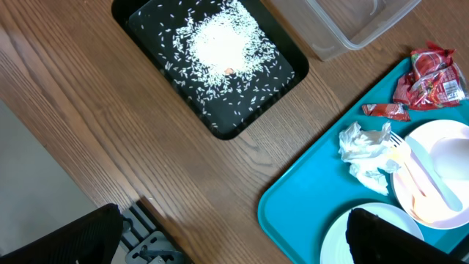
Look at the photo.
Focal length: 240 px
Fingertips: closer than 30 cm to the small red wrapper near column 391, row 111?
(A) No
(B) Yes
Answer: A
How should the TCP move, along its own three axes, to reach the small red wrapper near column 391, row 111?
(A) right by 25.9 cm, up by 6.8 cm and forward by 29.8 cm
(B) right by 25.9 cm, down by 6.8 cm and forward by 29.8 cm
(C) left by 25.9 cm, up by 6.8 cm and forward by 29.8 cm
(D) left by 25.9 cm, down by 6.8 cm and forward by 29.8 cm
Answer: B
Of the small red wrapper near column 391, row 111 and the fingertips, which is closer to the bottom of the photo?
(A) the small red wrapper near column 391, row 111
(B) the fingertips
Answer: B
